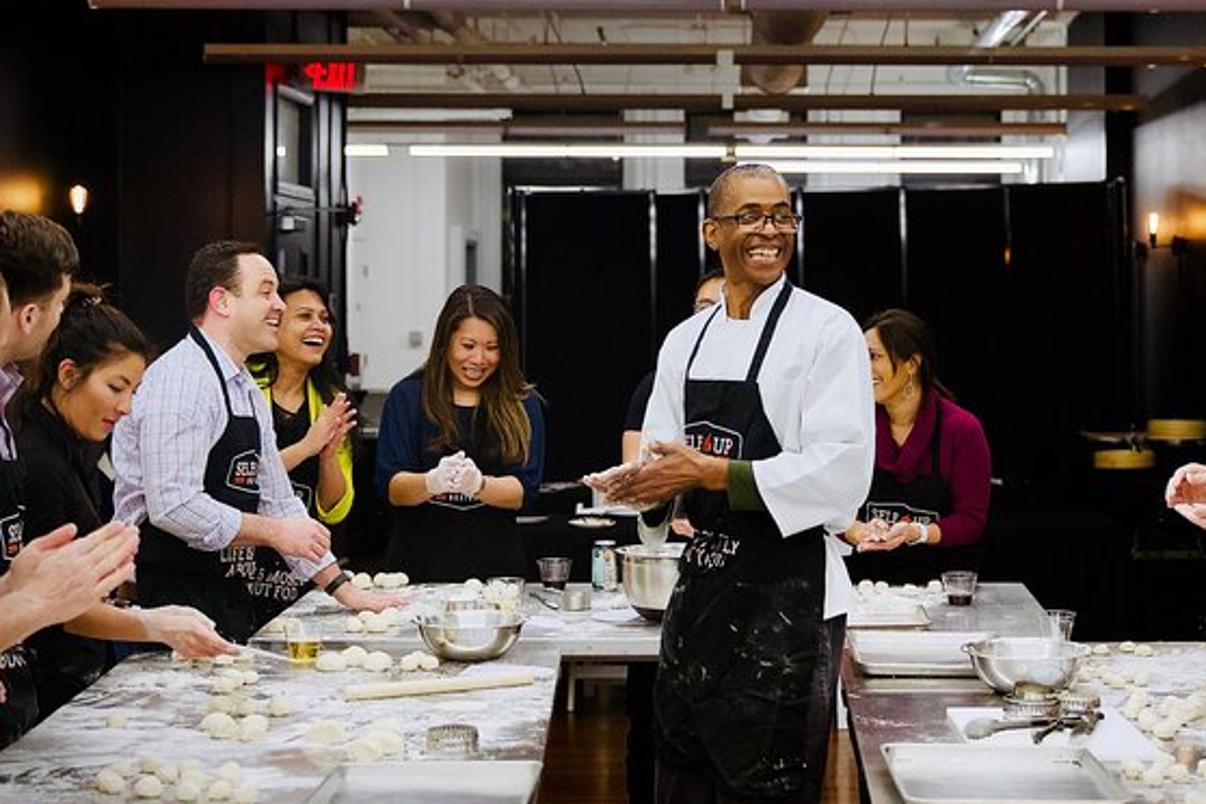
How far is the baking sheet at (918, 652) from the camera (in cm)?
328.3
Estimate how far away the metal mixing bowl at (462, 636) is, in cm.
331.2
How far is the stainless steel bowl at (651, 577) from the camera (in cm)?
379.9
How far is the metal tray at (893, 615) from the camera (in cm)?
380.9
